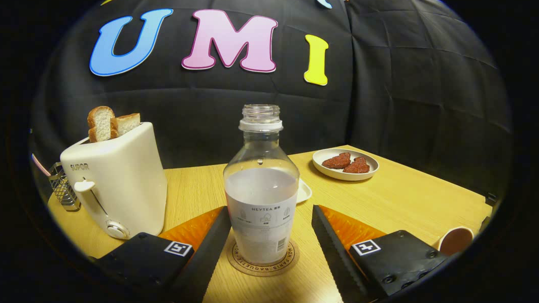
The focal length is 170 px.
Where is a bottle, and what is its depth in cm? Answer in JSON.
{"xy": [261, 190], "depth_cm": 10.7}
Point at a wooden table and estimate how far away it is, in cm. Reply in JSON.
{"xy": [402, 200], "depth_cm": 25.9}
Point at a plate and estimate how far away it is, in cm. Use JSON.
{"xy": [329, 171], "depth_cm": 38.4}
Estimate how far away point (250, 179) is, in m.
0.110
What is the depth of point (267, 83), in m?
0.580
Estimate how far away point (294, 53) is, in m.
0.613
